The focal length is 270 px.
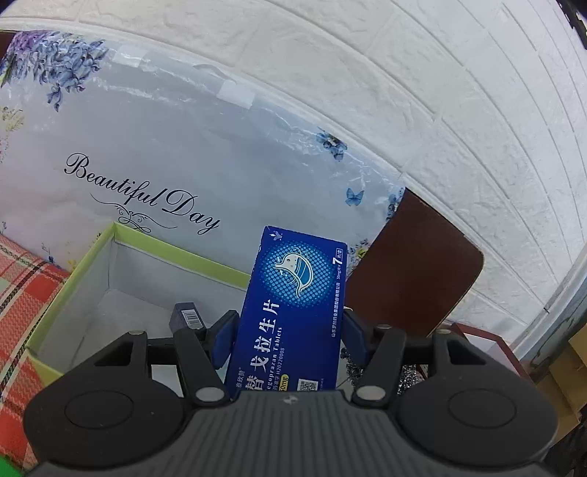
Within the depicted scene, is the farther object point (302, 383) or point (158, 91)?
point (158, 91)

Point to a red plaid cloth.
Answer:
(22,294)

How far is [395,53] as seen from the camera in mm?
202

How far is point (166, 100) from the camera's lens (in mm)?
184

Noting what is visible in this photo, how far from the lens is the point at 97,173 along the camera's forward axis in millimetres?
202

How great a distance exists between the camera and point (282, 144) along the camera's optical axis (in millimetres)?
219

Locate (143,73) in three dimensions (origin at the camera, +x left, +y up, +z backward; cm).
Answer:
(12.0, 14.4, -16.8)

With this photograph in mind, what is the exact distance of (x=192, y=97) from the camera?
0.613 ft

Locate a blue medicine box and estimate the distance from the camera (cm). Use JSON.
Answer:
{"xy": [294, 308], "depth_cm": 13.9}

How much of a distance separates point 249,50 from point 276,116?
7.0 centimetres

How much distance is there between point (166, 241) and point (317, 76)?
8.34 inches

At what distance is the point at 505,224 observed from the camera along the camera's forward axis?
328 mm

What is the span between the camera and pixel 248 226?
253 millimetres

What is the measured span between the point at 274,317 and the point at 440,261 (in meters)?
0.27

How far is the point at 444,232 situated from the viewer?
29.1 cm

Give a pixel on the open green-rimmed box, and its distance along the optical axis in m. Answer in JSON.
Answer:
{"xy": [175, 249], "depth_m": 0.244}

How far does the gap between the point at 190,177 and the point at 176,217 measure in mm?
42

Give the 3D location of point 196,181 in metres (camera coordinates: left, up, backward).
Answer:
(0.081, 0.058, -0.224)

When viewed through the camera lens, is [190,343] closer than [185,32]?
Yes

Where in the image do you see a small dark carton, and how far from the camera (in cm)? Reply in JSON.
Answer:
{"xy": [186, 317], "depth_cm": 24.7}

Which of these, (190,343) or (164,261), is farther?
(164,261)
